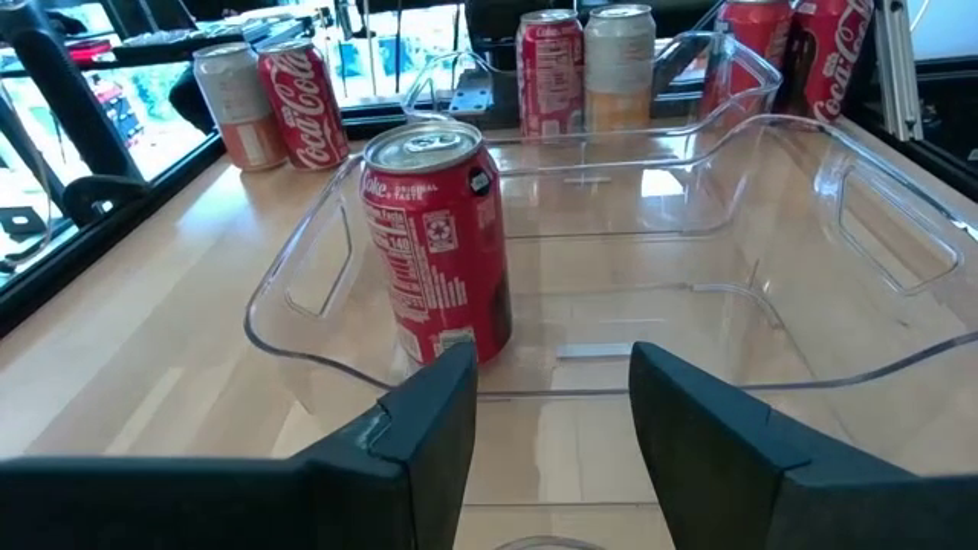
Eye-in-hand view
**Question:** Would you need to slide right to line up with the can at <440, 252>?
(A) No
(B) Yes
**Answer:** (A) No

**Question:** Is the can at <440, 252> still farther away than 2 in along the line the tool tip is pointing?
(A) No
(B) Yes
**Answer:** (B) Yes

